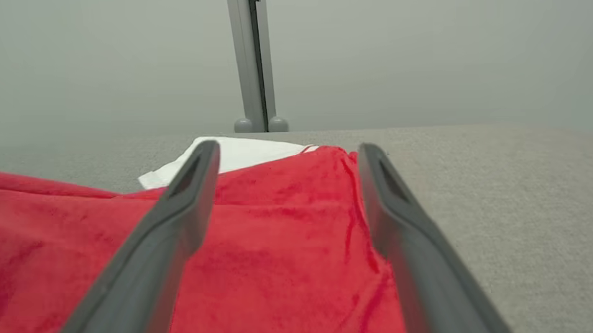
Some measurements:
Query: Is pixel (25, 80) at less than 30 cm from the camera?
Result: No
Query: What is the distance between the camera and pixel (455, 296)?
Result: Depth: 6.6 cm.
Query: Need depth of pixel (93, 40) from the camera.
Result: Its depth is about 62.4 cm.
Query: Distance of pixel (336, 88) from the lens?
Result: Pixel (336, 88) sits about 65.1 cm away.
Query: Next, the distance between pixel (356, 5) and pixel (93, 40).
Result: Straight line: 48.2 cm.
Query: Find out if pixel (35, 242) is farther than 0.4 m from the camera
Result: No
